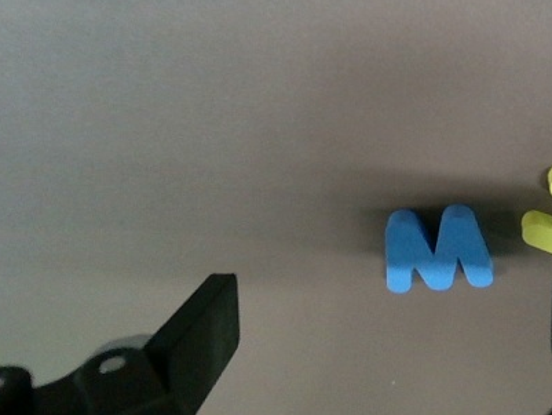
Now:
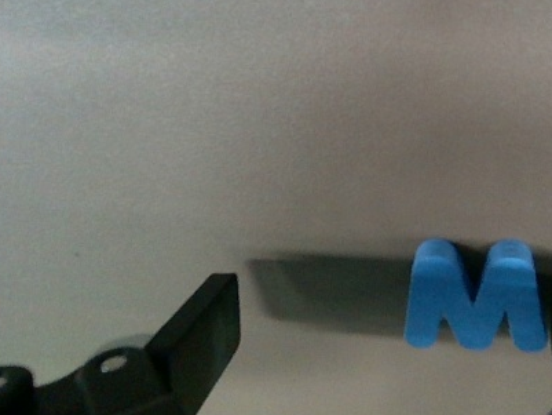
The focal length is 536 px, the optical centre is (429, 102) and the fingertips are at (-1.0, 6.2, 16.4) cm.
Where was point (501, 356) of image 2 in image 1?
[458, 291]
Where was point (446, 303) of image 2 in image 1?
[414, 254]
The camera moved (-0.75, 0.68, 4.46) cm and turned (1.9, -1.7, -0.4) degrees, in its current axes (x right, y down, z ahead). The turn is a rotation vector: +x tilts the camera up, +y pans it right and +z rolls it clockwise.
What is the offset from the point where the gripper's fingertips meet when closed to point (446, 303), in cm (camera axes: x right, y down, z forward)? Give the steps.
In image 1: (414, 254)
Lens distortion: small
Without the rotation = (414, 254) rotated by (-1.9, 1.7, 0.4) degrees = (429, 273)
Shift in y = 273 − 303 = -30 px
Pixels from centre = 273 − 102 = 171 px
Depth = (focal length × move down − pixels from centre × move ahead) / shift = (536 × 0.68 − 171 × 4.46) / (-30) = (364.48 − 762.66) / (-30) = -398.18 / (-30) = 13.3 cm
Right of the camera = (x − centre x) × depth / focal length = (446 − 429) × 13.3 / 536 = 0.4 cm
Down from the camera = (y − centre y) × depth / focal length = (303 − 102) × 13.3 / 536 = 5.0 cm
Offset = (right, down, depth) − fingertips = (0.4, 5.0, 13.3) − (-1.0, 6.2, 16.4) = (1.4, -1.2, -3.1) cm
Between the fingers? maybe
